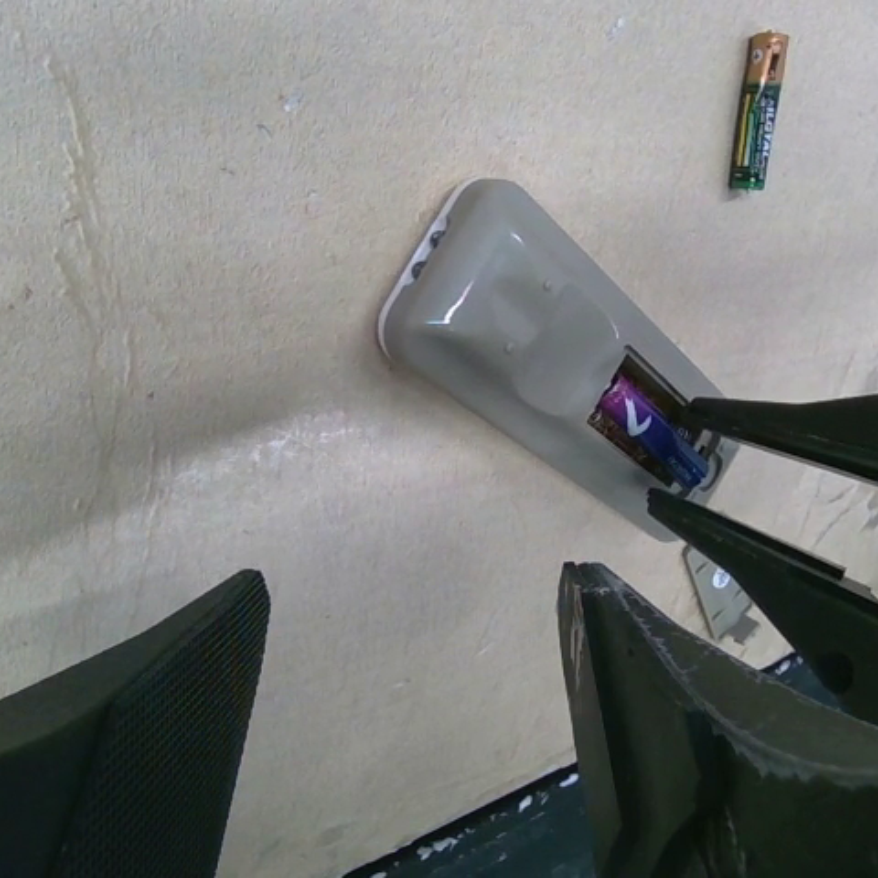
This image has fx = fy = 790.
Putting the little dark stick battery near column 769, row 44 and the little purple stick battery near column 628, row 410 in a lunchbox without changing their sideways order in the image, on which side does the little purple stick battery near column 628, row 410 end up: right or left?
left

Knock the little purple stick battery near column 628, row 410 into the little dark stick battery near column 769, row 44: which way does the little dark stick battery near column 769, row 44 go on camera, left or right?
right

